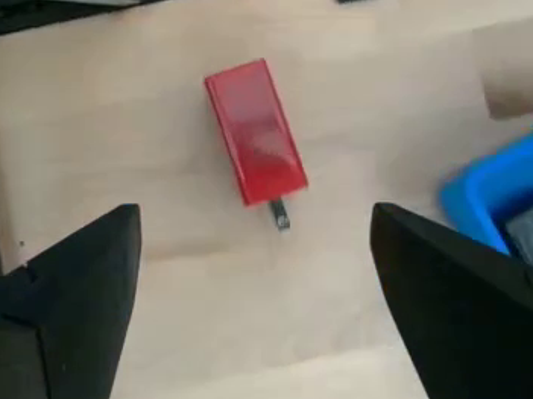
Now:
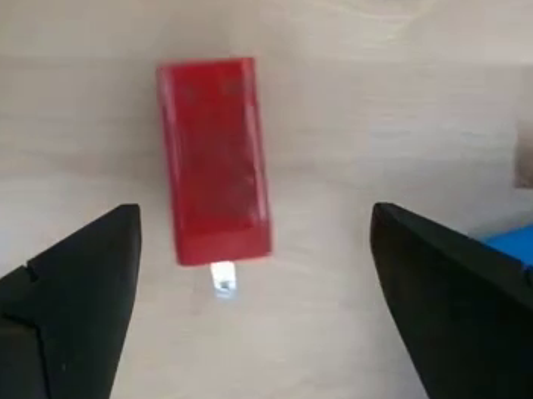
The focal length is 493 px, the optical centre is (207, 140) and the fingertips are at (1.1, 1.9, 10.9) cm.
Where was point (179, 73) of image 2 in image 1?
[217, 80]
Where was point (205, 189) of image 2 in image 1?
[250, 148]
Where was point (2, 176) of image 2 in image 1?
[113, 191]
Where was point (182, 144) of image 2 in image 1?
[231, 123]
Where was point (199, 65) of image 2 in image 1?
[228, 71]
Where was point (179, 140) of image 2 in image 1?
[229, 121]
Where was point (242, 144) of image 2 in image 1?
[269, 116]
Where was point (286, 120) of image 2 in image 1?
[303, 107]
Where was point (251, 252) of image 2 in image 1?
[294, 185]
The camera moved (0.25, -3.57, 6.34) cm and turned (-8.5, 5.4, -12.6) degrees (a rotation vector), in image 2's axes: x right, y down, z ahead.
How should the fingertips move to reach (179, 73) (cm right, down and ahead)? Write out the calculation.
Same point in image 1: (217, 80)
Lens distortion: small
With the camera's turn undone = (217, 80) rotated by (8.5, -5.4, 12.6) degrees = (192, 3)
Parallax in y = 3 - 73 = -70 px
Pixels from centre = 3 - 140 = -137 px
Depth = (focal length * move down - pixels from centre * move ahead) / parallax = (493 * (-3.57) - (-137) * 6.34) / (-70) = (-1760.01 - (-868.58)) / (-70) = -891.43 / (-70) = 12.7 cm
Right of the camera = (x - centre x) * depth / focal length = (179 - 207) * 12.7 / 493 = -0.7 cm
Down from the camera = (y - centre y) * depth / focal length = (73 - 140) * 12.7 / 493 = -1.7 cm
From the fingertips = (right, down, depth) - fingertips = (-0.7, -1.7, 12.7) - (1.1, 1.9, 10.9) = (-1.8, -3.6, 1.8) cm
Between the fingers? no
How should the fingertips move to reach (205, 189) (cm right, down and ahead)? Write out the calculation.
Same point in image 1: (250, 148)
Lens distortion: small
With the camera's turn undone = (250, 148) rotated by (8.5, -5.4, 12.6) degrees = (209, 79)
Parallax in y = 79 - 189 = -110 px
Pixels from centre = 79 - 140 = -61 px
Depth = (focal length * move down - pixels from centre * move ahead) / parallax = (493 * (-3.57) - (-61) * 6.34) / (-110) = (-1760.01 - (-386.74)) / (-110) = -1373.27 / (-110) = 12.5 cm
Right of the camera = (x - centre x) * depth / focal length = (205 - 207) * 12.5 / 493 = -0.1 cm
Down from the camera = (y - centre y) * depth / focal length = (189 - 140) * 12.5 / 493 = 1.2 cm
From the fingertips = (right, down, depth) - fingertips = (-0.1, 1.2, 12.5) - (1.1, 1.9, 10.9) = (-1.2, -0.7, 1.6) cm
Between the fingers? no
